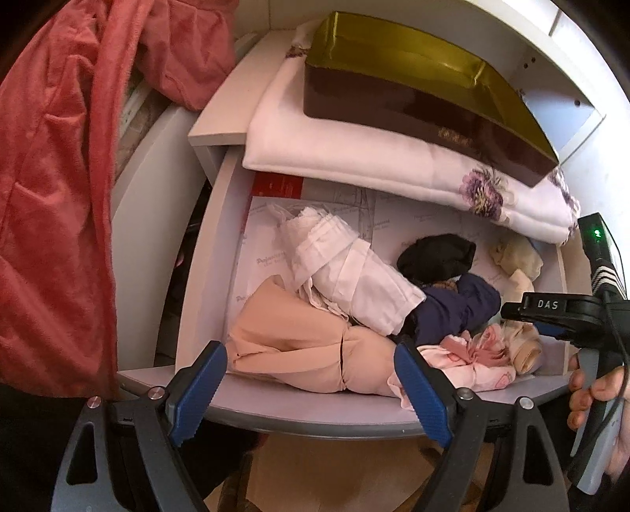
<question>So is the spot at pixel <266, 259> further from the camera than 70 cm, would you say? (yes/no)</question>
<answer>no</answer>
<question>Would you say the open white drawer near <315, 405> sits under 11 cm away from the camera? (yes/no)</question>
<answer>no</answer>
<question>From where the camera stands, is the spot at pixel <324, 383> or the spot at pixel <436, 384> closer?</question>
<answer>spot at pixel <436, 384></answer>
<question>What's the depth to the white roll near <354, 284>? I need it in cm. Digits only.</question>
<answer>21.8</answer>
<question>The white roll near <354, 284> from the open white drawer near <315, 405>, distance? I need it in cm. Digits only.</question>
<answer>11.3</answer>
<question>depth from camera for the spot at pixel <480, 384>
I need it in cm. Digits only.</question>
<answer>18.3</answer>
<question>What's the range from the camera to the spot at pixel <413, 206>? I need it in cm. Digits only.</question>
<answer>32.3</answer>
